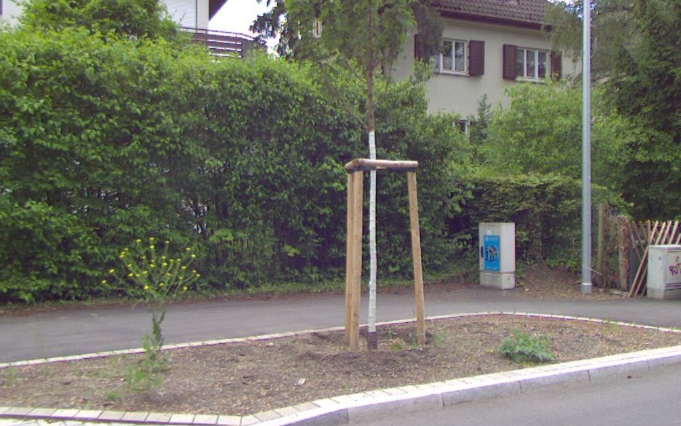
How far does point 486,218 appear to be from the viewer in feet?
44.6

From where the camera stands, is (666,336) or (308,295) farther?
(308,295)

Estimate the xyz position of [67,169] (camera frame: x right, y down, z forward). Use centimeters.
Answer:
(-376, -58, 899)

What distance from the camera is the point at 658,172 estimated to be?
1420 cm

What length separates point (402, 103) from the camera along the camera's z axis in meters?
13.0

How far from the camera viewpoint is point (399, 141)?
11.7 meters

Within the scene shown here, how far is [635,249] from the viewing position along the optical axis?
39.0 feet

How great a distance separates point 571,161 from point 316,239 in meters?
5.26

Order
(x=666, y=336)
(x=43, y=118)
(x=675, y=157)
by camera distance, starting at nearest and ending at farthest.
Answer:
1. (x=666, y=336)
2. (x=43, y=118)
3. (x=675, y=157)

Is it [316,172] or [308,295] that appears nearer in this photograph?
[308,295]

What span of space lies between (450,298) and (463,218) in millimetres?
4047

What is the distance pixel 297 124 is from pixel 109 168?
322 centimetres

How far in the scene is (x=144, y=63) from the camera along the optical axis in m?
9.51

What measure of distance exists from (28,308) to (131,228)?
1.78 meters

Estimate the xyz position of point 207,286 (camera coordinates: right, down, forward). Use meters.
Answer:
(-2.11, 1.11, 10.39)

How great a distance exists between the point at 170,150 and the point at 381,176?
3836 mm

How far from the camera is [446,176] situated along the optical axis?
1310 cm

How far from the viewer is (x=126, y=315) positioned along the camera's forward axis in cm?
819

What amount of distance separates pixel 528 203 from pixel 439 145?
6.43 ft

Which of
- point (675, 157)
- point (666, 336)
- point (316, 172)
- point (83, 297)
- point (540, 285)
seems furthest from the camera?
point (675, 157)

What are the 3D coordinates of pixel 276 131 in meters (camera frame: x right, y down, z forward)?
(-1.04, -1.25, 10.60)

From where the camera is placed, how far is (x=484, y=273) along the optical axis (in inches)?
485

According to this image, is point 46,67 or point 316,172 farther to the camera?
point 316,172
